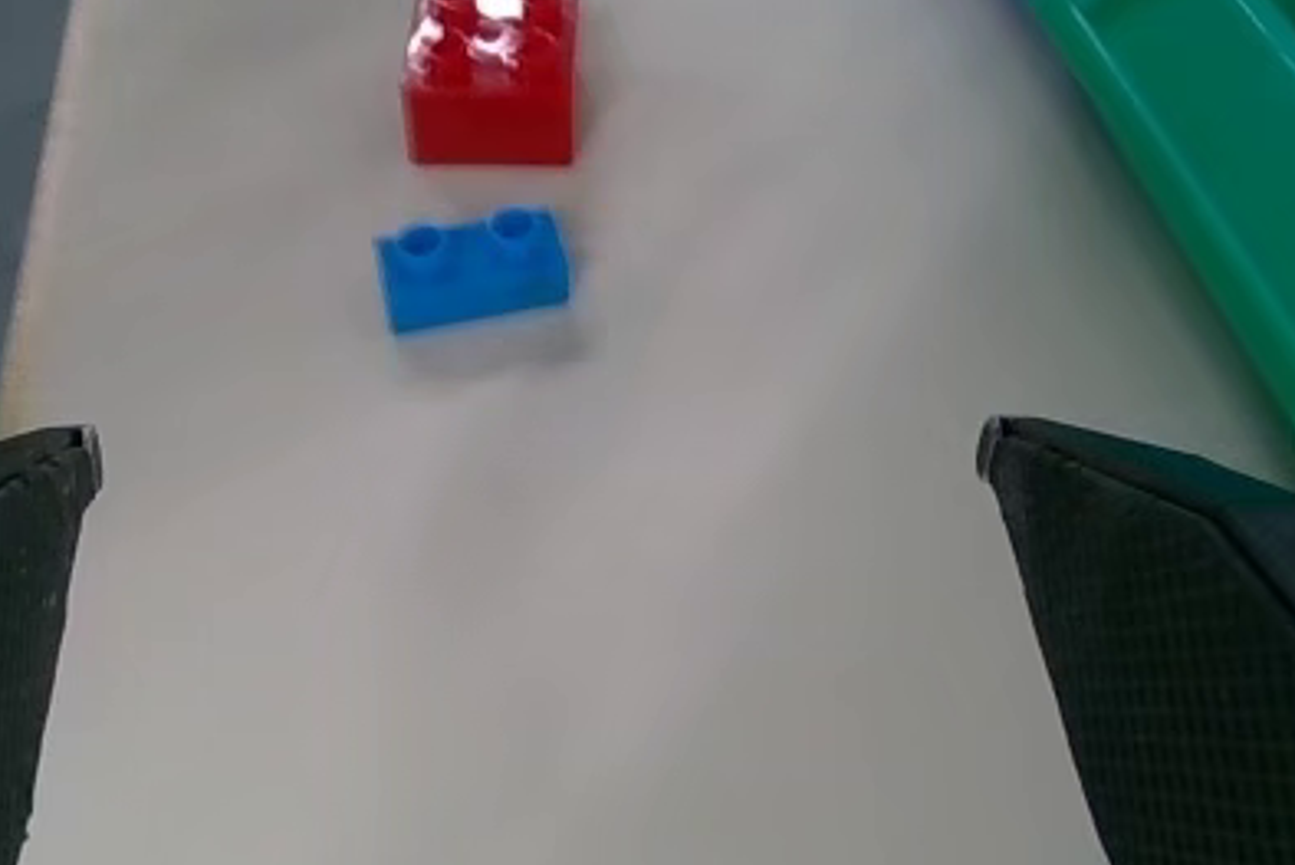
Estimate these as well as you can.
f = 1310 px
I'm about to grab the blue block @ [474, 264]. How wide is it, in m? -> 0.017 m
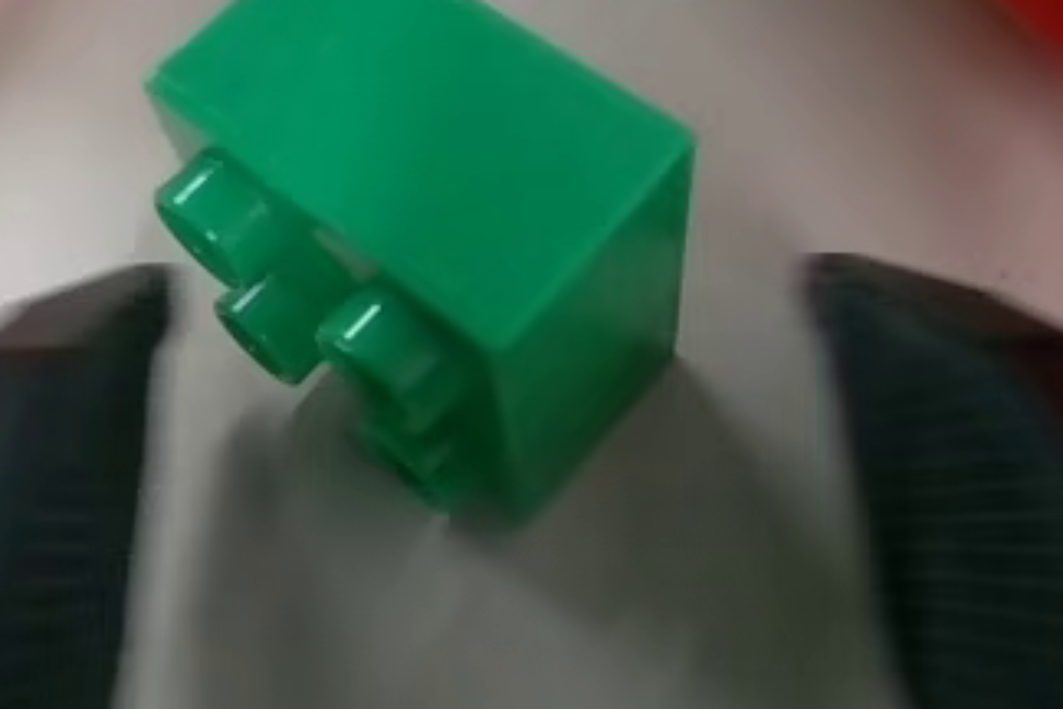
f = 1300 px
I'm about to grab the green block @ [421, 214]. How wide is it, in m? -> 0.043 m
